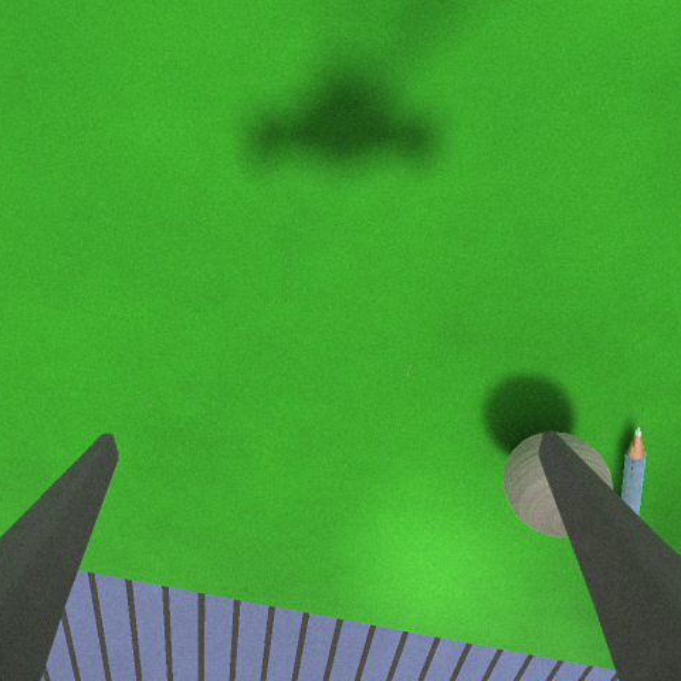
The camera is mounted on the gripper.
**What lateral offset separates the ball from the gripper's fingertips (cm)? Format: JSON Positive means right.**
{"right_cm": 8.7}

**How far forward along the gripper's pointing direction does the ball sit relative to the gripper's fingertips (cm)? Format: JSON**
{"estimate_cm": 7.5}

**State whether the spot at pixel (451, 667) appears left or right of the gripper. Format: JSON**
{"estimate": "right"}

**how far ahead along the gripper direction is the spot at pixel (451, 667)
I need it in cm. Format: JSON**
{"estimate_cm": 11.4}

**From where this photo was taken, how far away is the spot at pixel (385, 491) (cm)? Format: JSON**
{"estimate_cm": 29.4}

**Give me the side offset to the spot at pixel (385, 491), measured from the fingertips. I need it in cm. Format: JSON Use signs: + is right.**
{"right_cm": 2.9}

